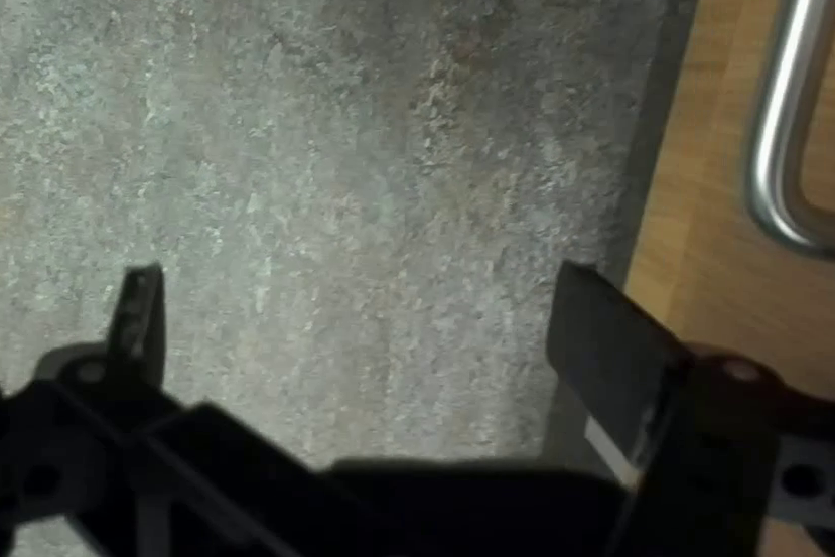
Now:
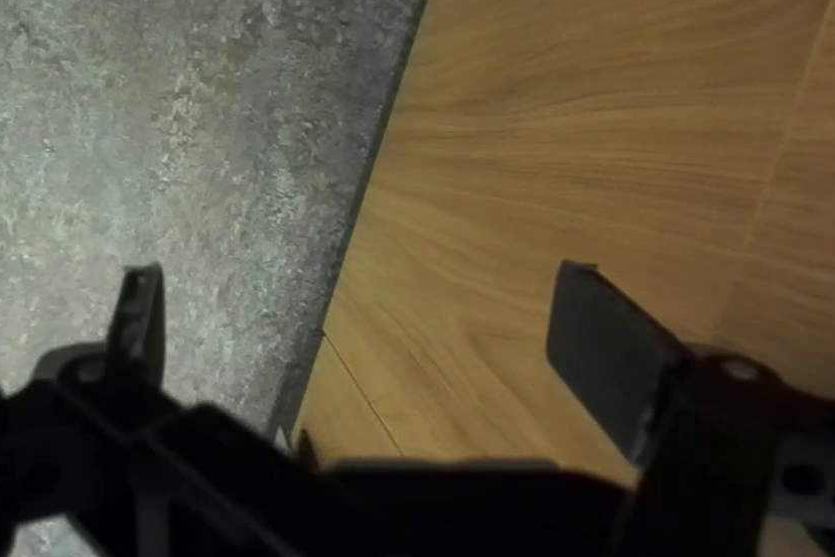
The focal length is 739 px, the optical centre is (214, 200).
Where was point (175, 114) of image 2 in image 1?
[433, 99]
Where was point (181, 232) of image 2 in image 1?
[450, 212]
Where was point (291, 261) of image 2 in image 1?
[566, 228]
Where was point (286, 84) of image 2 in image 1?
[545, 52]
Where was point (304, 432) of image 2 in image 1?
hidden
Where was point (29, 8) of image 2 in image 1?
[281, 19]
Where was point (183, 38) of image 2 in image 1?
[434, 23]
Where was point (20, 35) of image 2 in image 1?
[275, 46]
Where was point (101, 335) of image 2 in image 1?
[381, 317]
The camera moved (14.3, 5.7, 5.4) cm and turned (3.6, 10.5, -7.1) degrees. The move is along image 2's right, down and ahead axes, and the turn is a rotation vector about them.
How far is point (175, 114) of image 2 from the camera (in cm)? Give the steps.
Match in image 1: (433, 99)
Lens distortion: small
With the camera's turn undone = (433, 99) rotated by (-3.6, -10.5, 7.1) degrees = (299, 167)
Shift in x = 299 − 175 = 124 px
Pixels from centre = 299 − 214 = 85 px
Depth = (focal length × move right − pixels from centre × move ahead) / shift = (739 × 14.3 − 85 × 5.4) / 124 = (10567.7 − 459) / 124 = 10108.7 / 124 = 81.5 cm
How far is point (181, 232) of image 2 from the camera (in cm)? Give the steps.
Match in image 1: (450, 212)
Lens distortion: small
With the camera's turn undone = (450, 212) rotated by (-3.6, -10.5, 7.1) degrees = (302, 277)
Shift in x = 302 − 181 = 121 px
Pixels from centre = 302 − 214 = 88 px
Depth = (focal length × move right − pixels from centre × move ahead) / shift = (739 × 14.3 − 88 × 5.4) / 121 = (10567.7 − 475.2) / 121 = 10092.5 / 121 = 83.4 cm
